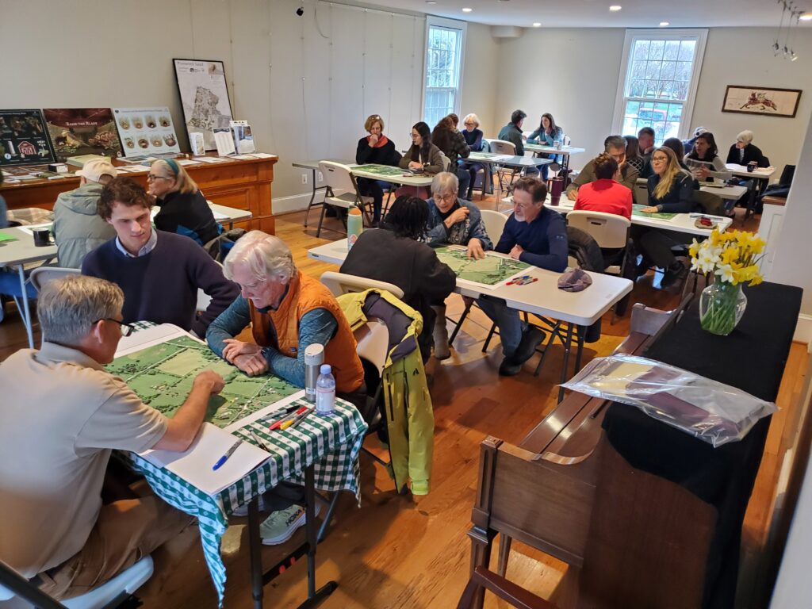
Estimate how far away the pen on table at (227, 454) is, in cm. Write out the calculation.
Edges: (242, 439), (212, 470)
Physical size: about 10.6 cm
Size in pixels = sqrt((242 - 212)^2 + (470 - 439)^2) = 43 px
Focal length: about 590 px
Distance from the camera = focal length * physical size / size in pixels = 590 * 10.6 / 43 = 145.4 cm
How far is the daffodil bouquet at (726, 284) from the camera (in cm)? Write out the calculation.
Edges: (726, 230), (726, 335)
Physical size: about 27.4 cm
Size in pixels = 335 - 230 = 105 px
Distance from the camera = focal length * physical size / size in pixels = 590 * 27.4 / 105 = 154.0 cm
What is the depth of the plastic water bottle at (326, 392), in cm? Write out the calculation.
Edges: (325, 364), (325, 415)
Physical size: about 14.3 cm
Size in pixels = 415 - 364 = 51 px
Distance from the camera = focal length * physical size / size in pixels = 590 * 14.3 / 51 = 165.4 cm
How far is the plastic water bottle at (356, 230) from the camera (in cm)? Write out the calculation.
Edges: (350, 208), (350, 248)
Physical size: about 22.4 cm
Size in pixels = 248 - 208 = 40 px
Distance from the camera = focal length * physical size / size in pixels = 590 * 22.4 / 40 = 330.4 cm
